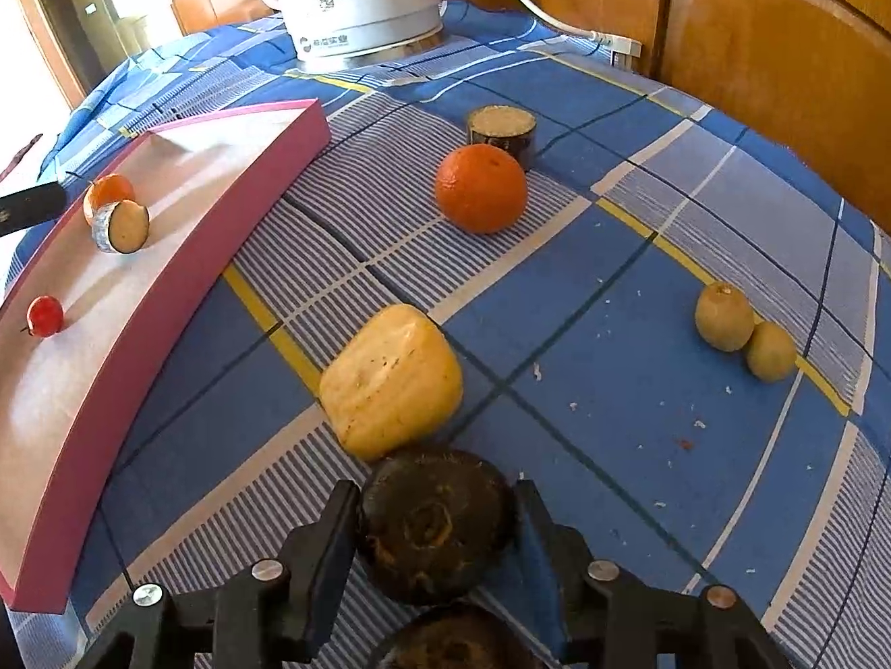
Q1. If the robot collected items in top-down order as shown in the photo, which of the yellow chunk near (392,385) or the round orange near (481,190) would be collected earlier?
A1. the round orange

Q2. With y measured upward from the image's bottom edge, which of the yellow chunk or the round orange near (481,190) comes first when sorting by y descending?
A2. the round orange

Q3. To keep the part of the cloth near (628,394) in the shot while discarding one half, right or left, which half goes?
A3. left

